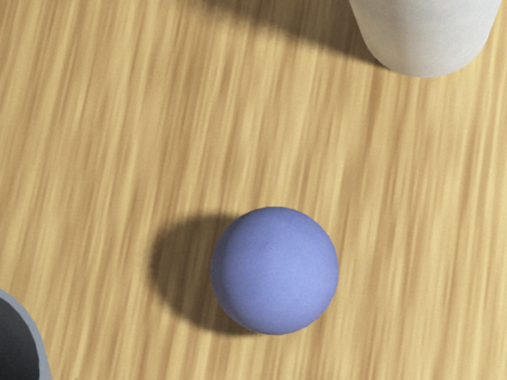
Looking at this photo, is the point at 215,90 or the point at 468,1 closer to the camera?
the point at 468,1

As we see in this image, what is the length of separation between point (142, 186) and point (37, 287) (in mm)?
69

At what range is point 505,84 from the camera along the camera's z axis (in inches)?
32.55

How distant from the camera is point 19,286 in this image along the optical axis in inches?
31.82

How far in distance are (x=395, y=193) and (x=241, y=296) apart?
104 mm

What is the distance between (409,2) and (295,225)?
0.107 meters

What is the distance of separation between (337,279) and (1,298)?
155 mm

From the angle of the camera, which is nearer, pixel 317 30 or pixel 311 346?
pixel 311 346

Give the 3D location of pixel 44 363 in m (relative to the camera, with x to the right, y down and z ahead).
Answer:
(-0.081, 0.067, 0.674)

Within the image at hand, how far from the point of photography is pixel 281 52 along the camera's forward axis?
2.771ft

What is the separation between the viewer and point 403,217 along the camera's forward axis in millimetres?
805

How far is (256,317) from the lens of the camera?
751 mm

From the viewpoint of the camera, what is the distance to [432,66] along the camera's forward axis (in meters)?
0.816

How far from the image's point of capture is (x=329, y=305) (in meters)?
0.791

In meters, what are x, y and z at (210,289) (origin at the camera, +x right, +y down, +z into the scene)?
(-0.020, 0.046, 0.799)

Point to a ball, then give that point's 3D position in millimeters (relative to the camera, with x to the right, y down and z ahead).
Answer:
(274,271), at (9, 35, 741)

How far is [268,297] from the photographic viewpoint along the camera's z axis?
0.743 meters
